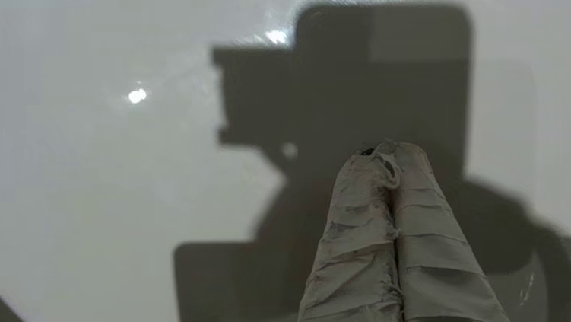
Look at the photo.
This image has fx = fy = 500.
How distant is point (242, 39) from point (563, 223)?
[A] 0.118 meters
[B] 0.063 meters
[A]
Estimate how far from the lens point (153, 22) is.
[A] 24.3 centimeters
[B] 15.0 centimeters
[B]
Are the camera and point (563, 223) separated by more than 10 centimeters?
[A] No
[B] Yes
[B]
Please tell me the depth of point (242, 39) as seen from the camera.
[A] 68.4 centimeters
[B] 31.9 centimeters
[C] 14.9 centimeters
[C]
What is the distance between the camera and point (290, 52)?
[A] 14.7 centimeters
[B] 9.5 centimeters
[A]
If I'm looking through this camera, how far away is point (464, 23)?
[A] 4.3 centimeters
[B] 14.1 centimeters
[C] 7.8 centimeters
[B]
